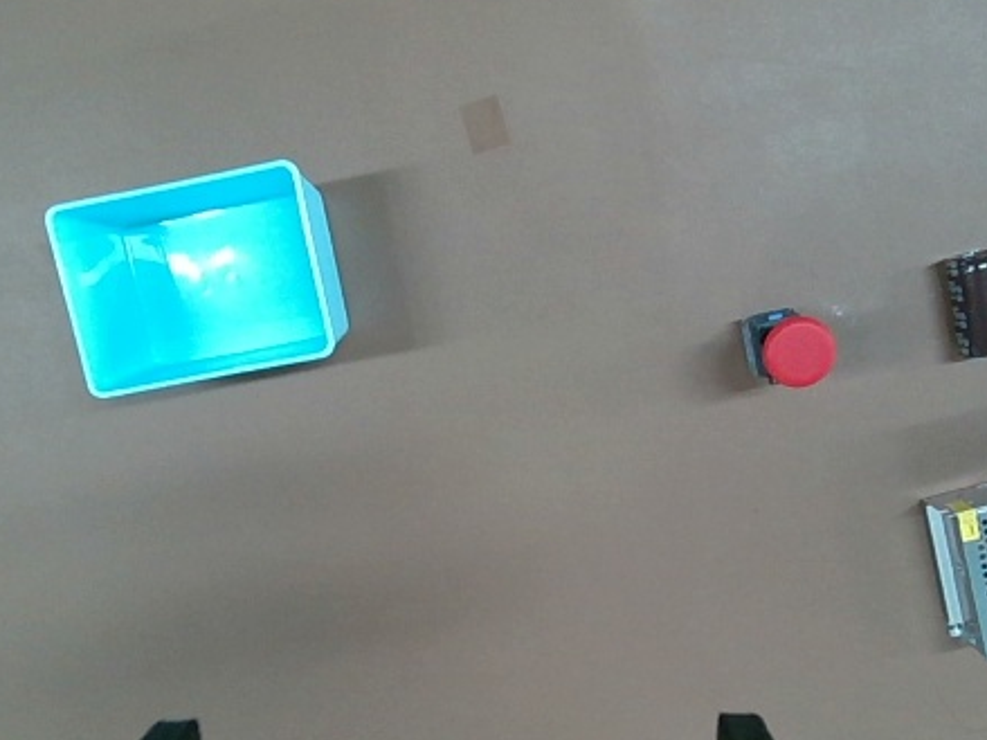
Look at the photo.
To grasp the red button at 799,347, what opening width is needed? A rough figure will do.

4 cm

Tell me the distance from the viewpoint to the red button at 799,347.
A: 134 cm
B: 67 cm
C: 47 cm
D: 95 cm

C

